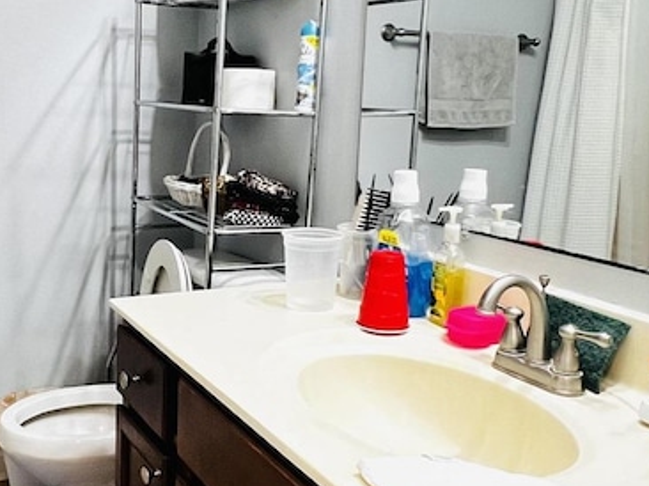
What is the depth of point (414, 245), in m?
1.53
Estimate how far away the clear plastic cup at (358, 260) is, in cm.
157.9
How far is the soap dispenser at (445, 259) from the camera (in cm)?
145.2
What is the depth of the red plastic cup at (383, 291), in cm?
138.9
